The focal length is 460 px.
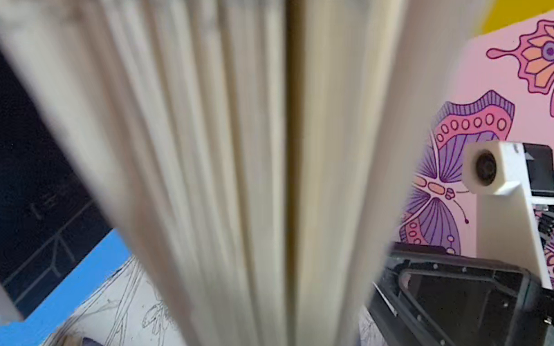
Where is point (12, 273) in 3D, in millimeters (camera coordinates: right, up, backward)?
(-64, -22, -118)

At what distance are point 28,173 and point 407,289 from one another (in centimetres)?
19.7

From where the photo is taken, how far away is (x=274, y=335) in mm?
71

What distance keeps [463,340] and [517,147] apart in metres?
0.114

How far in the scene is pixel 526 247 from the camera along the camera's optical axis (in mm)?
286

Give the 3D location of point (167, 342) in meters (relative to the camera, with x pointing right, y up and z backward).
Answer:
(-0.079, -0.112, -0.355)

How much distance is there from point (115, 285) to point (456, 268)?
0.218 m

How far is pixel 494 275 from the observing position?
25.6cm

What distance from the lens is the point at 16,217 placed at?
0.118 metres

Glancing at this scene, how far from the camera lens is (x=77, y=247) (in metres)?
0.133

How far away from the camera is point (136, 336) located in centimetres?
33.6

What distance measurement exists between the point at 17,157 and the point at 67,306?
5.2 centimetres

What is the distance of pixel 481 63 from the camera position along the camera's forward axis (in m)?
0.555

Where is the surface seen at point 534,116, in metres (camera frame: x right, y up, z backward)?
(0.310, 0.066, -0.557)

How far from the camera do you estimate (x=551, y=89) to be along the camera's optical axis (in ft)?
1.755

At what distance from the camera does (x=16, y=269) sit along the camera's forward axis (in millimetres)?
118

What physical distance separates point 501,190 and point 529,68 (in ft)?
1.040
